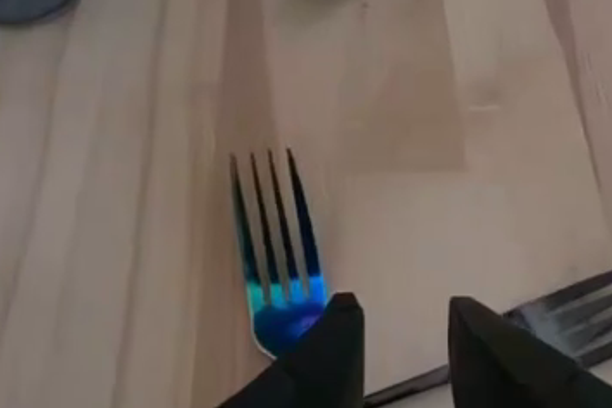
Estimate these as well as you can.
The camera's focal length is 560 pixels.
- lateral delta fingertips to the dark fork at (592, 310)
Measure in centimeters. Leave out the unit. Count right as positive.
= +6.0
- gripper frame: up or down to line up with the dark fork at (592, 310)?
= down
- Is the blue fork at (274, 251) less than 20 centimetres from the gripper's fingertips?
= Yes
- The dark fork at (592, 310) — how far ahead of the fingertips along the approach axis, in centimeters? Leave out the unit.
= 6.1
